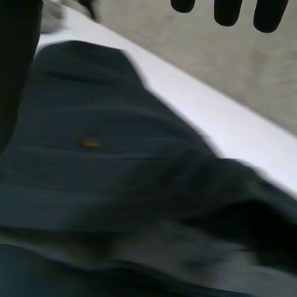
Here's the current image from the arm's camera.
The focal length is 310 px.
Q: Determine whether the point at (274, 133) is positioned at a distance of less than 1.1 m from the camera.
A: Yep
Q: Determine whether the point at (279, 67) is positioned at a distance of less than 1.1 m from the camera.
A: Yep
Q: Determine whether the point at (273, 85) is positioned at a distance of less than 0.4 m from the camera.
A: Nope
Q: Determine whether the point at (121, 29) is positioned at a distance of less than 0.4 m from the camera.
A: Nope
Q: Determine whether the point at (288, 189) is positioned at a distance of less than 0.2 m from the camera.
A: Nope
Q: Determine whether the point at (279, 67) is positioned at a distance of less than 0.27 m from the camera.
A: Nope
